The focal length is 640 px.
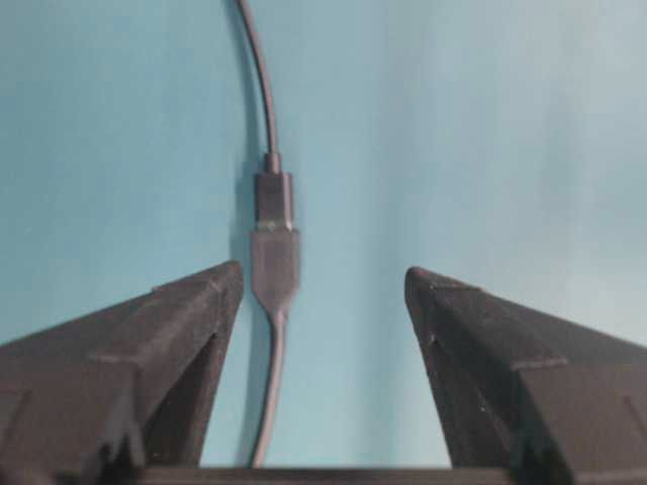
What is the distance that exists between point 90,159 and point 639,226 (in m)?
0.247

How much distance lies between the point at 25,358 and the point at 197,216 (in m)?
0.186

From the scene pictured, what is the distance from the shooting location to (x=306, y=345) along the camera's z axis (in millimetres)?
278

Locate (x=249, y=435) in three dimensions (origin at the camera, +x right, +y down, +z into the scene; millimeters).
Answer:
(-27, 86, 280)

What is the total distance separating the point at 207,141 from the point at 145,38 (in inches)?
1.83

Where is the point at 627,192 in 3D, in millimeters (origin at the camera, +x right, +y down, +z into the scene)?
(146, -21, 296)

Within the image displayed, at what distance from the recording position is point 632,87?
0.288m

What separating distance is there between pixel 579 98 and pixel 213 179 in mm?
165

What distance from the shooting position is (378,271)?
281mm

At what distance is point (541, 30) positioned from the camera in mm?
277

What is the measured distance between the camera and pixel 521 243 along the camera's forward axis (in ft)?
0.958

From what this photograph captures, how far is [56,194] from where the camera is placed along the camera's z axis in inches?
9.99

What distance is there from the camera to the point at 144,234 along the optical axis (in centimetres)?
26.2

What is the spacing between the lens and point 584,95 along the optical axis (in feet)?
0.936

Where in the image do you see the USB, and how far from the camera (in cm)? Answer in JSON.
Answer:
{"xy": [274, 243], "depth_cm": 26.7}
